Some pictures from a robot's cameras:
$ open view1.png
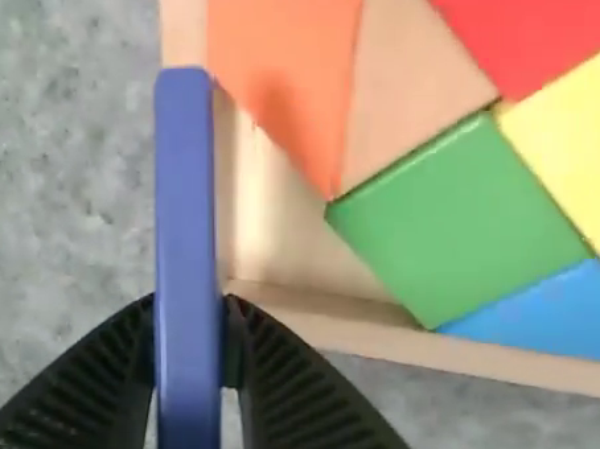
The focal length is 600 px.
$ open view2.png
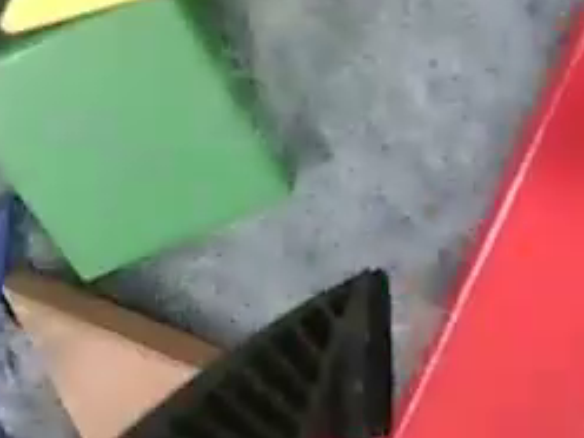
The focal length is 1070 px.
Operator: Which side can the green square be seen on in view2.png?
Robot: left
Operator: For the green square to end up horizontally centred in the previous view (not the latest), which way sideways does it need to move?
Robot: left
